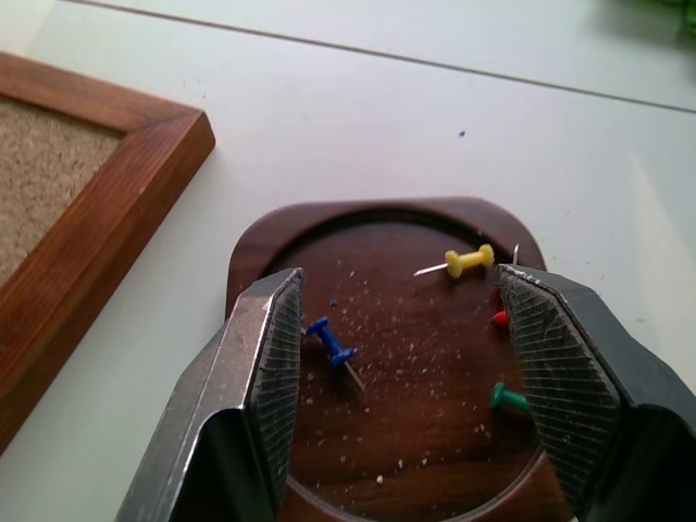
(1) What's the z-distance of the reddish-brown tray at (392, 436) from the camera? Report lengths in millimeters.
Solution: 112 millimeters
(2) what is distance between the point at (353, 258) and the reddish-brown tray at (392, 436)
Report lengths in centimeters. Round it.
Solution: 5 centimeters
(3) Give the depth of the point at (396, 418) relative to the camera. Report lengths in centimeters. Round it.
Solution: 11 centimeters
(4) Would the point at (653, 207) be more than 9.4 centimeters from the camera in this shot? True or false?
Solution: True
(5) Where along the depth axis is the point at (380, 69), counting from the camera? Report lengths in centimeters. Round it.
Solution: 18 centimeters
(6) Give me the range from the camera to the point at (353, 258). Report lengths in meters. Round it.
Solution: 0.14 meters
